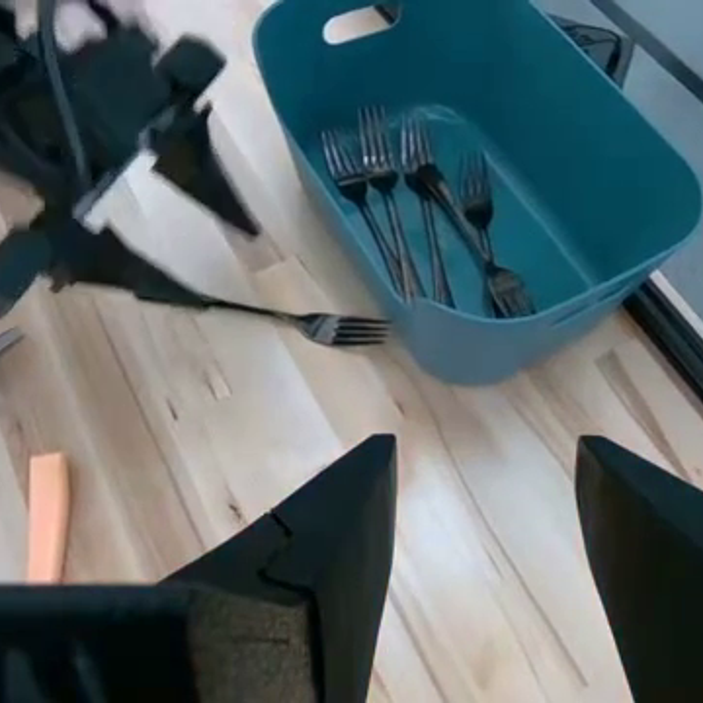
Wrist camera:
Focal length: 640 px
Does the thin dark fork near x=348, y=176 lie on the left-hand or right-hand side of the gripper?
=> Easy: left.
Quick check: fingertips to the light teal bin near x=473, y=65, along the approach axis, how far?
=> The light teal bin near x=473, y=65: 42.9 centimeters.
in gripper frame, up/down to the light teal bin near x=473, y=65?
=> Estimate: 9.3 centimeters up.
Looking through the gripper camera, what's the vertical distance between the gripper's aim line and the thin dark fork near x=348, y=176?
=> Estimate: 1.4 centimeters up.
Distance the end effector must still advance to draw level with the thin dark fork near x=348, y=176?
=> Still 39.7 centimeters.
